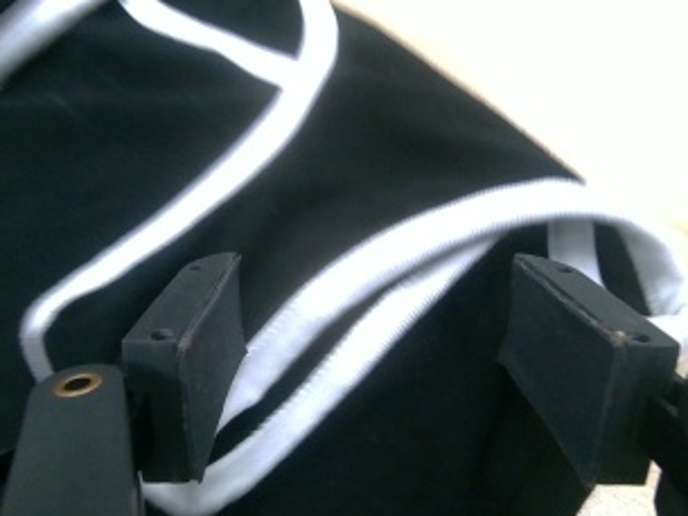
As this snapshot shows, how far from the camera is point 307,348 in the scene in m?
0.107

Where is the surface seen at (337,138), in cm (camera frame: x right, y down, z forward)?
(-0.2, -3.8, 15.6)

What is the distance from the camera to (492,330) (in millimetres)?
110

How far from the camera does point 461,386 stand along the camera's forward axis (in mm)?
102

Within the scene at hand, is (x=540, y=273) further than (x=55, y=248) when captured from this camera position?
No

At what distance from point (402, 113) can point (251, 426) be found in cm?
10.7

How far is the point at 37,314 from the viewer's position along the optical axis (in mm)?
125

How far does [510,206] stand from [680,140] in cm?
8.3

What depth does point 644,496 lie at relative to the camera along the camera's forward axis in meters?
0.091

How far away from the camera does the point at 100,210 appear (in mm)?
149

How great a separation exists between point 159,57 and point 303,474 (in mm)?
151

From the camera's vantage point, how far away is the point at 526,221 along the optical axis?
0.380 ft

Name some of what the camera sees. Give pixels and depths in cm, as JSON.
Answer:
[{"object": "white-edged strap", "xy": [357, 273], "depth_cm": 11.3}]

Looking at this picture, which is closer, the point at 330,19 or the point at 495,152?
the point at 495,152

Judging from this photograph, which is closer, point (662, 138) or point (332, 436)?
point (332, 436)

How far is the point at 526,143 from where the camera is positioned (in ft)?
0.490

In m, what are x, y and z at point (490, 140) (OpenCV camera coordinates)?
(0.044, -0.036, 0.150)

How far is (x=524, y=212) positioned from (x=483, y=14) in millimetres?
109
